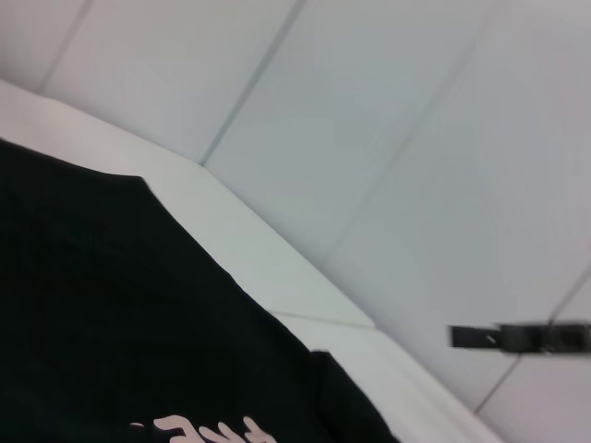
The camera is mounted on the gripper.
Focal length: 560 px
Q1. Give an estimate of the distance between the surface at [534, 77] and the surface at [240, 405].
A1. 73 cm

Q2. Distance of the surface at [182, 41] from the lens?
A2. 107 cm

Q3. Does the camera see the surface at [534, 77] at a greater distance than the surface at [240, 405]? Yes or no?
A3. yes

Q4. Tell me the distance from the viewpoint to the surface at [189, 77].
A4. 111 cm

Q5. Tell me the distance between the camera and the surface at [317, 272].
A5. 103 cm

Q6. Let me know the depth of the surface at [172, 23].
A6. 104 cm

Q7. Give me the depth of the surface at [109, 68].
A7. 102 cm

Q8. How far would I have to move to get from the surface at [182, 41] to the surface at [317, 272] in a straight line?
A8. 50 cm

